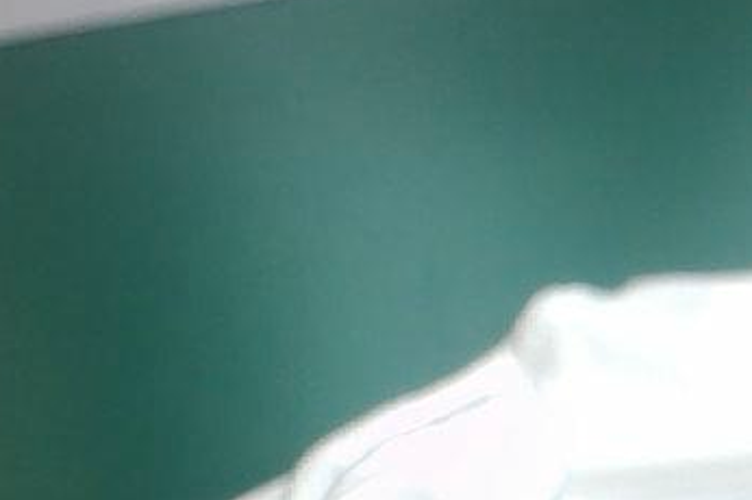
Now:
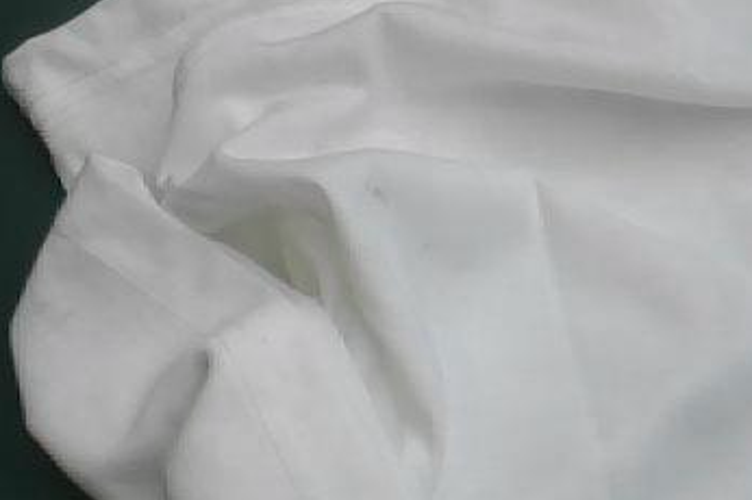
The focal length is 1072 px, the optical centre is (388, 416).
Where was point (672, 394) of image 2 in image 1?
out of view
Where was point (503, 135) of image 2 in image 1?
out of view
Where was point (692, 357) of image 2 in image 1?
out of view
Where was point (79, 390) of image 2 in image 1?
out of view
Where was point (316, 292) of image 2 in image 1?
out of view
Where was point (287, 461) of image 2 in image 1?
out of view
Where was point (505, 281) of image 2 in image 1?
out of view
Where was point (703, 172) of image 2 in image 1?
out of view
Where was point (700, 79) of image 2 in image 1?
out of view
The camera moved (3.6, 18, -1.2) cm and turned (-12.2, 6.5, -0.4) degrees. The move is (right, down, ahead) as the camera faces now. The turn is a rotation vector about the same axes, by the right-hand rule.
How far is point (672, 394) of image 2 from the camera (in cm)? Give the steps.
Match in image 1: out of view, so can't triangulate
Depth by eye ≈ 29.5 cm
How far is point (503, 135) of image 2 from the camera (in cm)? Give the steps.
Match in image 1: out of view, so can't triangulate
Depth by eye ≈ 31.1 cm
